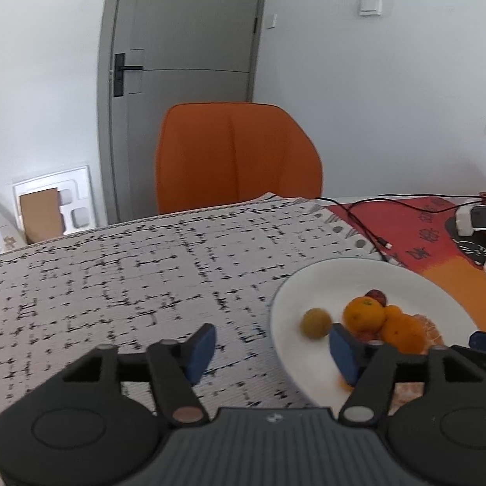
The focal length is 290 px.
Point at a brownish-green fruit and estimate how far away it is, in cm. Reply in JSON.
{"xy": [316, 323], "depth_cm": 24.2}
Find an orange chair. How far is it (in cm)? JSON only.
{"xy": [238, 156], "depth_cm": 73.2}
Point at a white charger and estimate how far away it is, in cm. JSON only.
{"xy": [476, 221], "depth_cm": 49.8}
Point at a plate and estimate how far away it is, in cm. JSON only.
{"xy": [304, 281], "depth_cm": 27.5}
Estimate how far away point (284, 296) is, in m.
0.250
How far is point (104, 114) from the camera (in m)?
1.156
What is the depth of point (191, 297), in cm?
28.1
